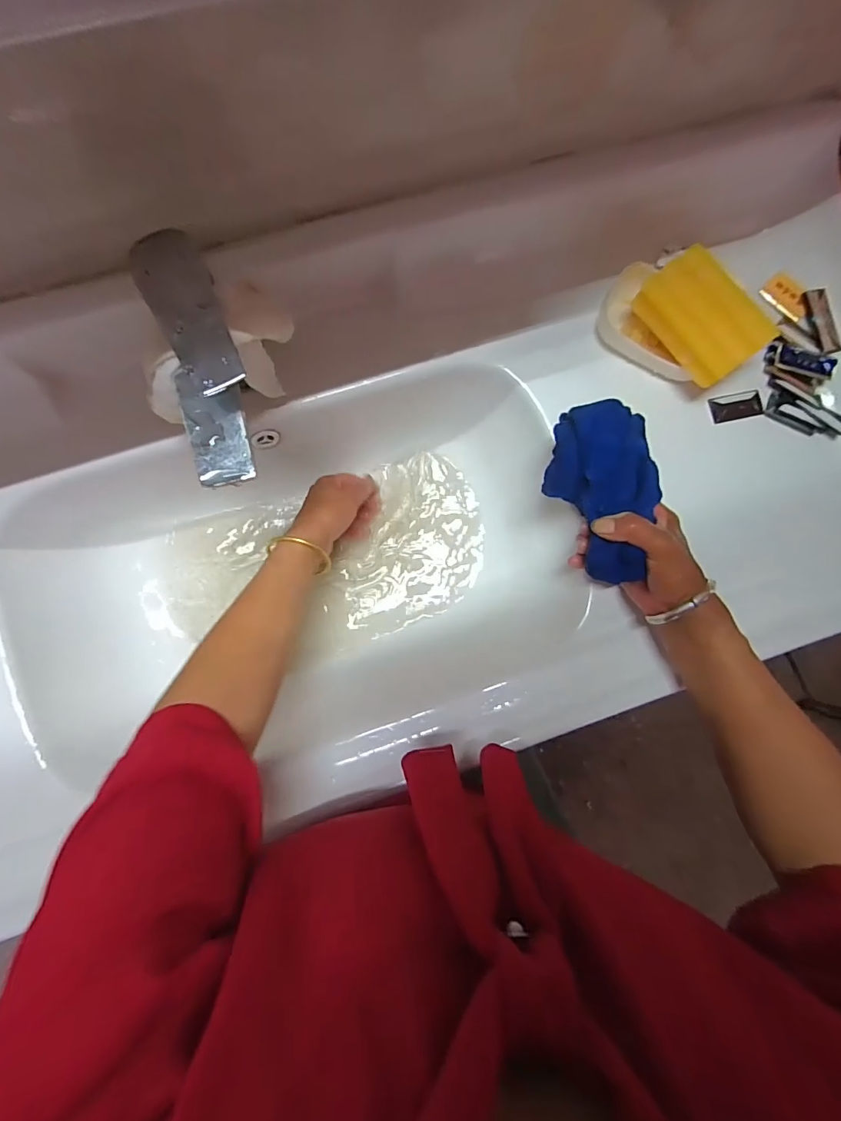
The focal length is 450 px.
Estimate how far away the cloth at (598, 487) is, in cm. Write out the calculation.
Edge pixels: (581, 405), (630, 582)
Physical span ~ 15.2 cm
Span in pixels = sqrt((630 - 581)**2 + (582 - 405)**2) = 184 px
Depth = focal length * physical span / span in pixels = 450 * 15.2 / 184 = 37.2 cm
